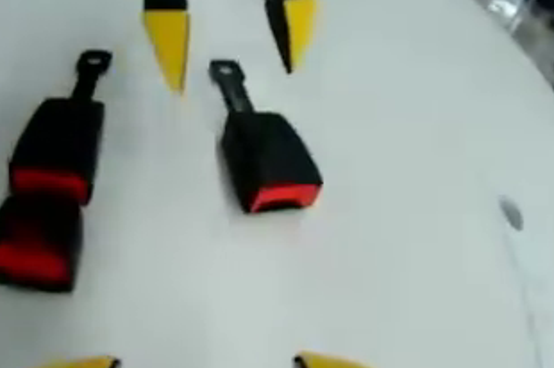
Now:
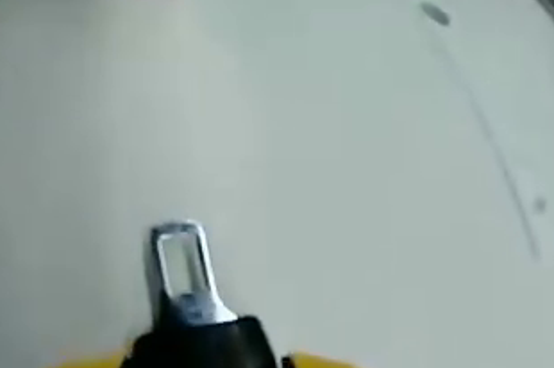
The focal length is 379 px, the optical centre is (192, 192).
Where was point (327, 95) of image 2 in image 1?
[424, 354]
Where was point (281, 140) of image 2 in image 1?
out of view
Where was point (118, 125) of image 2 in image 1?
out of view
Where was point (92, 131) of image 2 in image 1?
out of view
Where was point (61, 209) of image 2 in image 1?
out of view
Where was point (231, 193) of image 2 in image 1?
out of view
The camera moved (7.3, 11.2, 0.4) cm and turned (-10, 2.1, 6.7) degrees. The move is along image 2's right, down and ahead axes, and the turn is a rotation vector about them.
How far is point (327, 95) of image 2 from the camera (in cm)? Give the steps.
Same point in image 1: (424, 354)
Lens distortion: too large to triangulate
Depth ≈ 21.6 cm
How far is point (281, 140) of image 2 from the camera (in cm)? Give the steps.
Same point in image 1: out of view, so can't triangulate
Depth ≈ 19.5 cm
